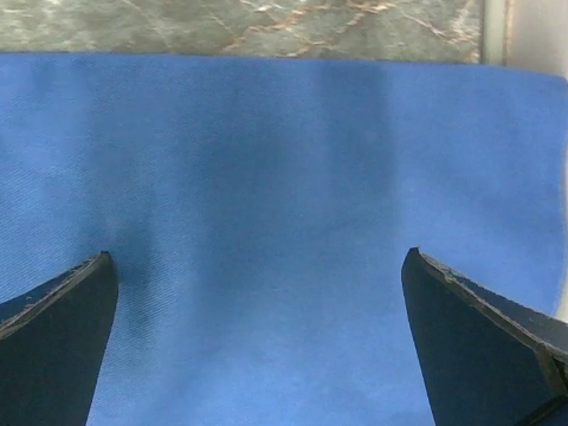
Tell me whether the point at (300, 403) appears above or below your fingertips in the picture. In the picture, the point at (300, 403) is below the fingertips.
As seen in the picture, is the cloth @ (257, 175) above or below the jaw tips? In the picture, the cloth @ (257, 175) is above the jaw tips.
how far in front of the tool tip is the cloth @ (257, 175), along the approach The cloth @ (257, 175) is 26 millimetres ahead.
